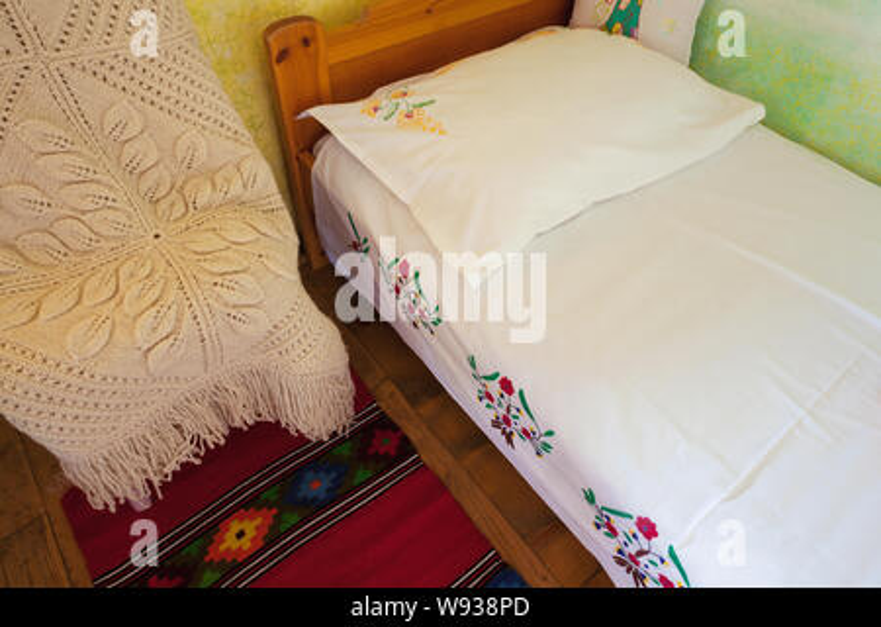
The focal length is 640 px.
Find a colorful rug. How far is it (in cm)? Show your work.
Position in the image: (294, 520)
Edge pixels: (71, 524), (463, 512)
Size in the image = √((463 − 71)² + (524 − 512)²) = 392 px
Real size ≈ 63.4 cm
Distance from the camera = focal length × real size ÷ size in the image = 640 × 63.4 ÷ 392 = 103.5 cm
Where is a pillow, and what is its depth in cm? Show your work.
Position in the image: (535, 134)
Edge pixels: (363, 161), (754, 102)
Size in the image = √((754 − 363)² + (161 − 102)²) = 395 px
Real size ≈ 61.6 cm
Distance from the camera = focal length × real size ÷ size in the image = 640 × 61.6 ÷ 395 = 99.8 cm
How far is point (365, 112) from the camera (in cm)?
104.4
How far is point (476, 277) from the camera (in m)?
0.89
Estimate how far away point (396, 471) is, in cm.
109.1
